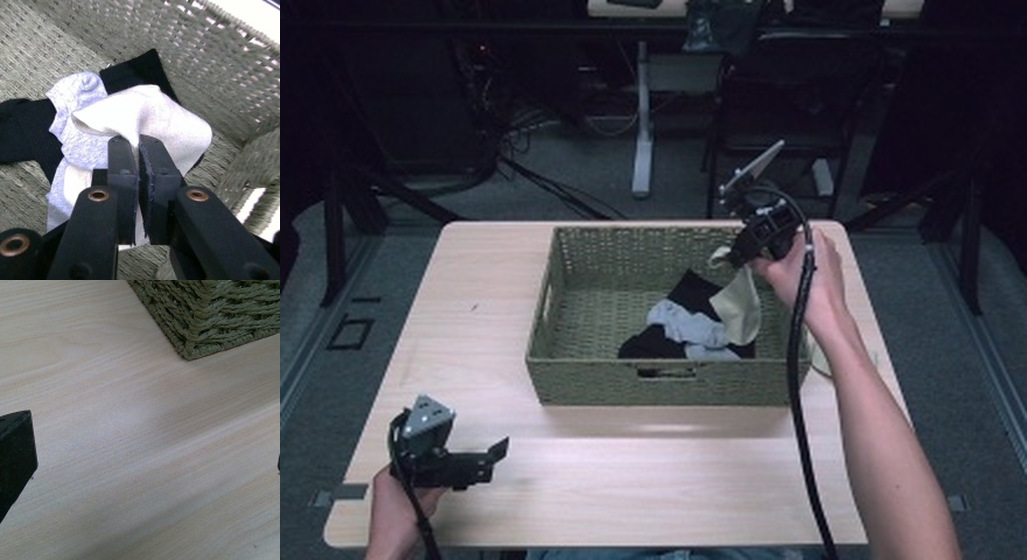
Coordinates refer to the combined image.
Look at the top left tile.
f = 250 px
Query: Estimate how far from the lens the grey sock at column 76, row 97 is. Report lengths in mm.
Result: 278
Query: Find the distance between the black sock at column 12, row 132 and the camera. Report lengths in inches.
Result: 10.8
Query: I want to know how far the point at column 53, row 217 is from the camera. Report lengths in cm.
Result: 25.5
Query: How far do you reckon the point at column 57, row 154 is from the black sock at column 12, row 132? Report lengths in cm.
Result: 5.9
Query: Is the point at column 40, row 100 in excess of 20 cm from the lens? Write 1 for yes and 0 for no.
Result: 1
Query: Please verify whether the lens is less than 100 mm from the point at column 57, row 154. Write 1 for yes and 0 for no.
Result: 0
